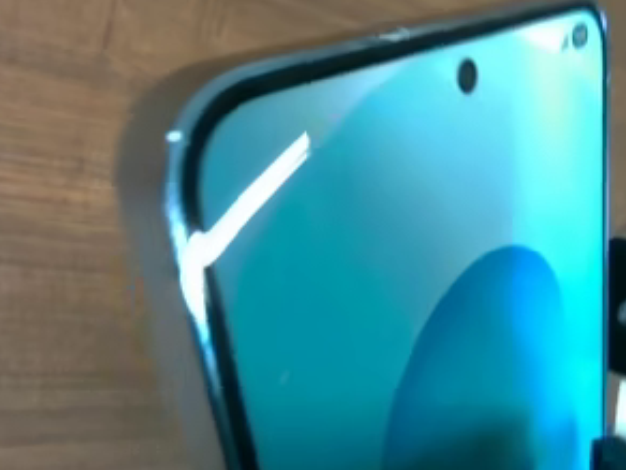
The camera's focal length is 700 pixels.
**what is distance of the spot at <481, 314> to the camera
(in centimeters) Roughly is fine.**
approx. 9cm

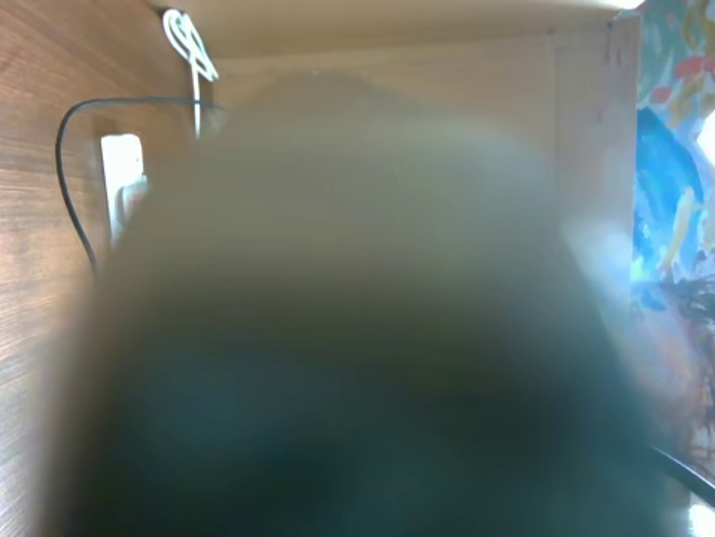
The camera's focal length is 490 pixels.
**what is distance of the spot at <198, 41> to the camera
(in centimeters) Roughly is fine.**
approx. 77cm

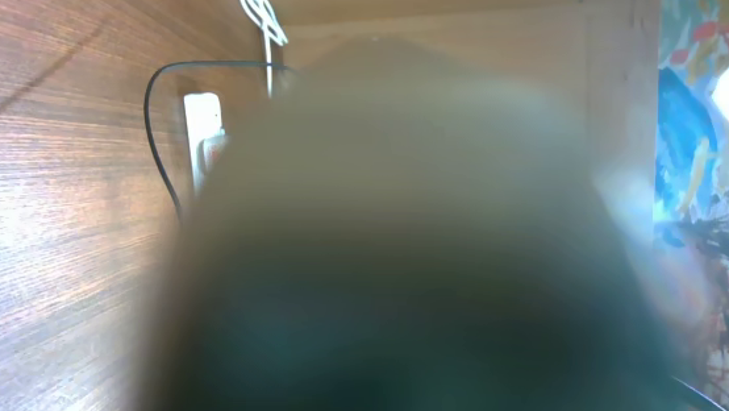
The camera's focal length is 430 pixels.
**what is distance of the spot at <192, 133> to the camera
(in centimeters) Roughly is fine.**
approx. 55cm

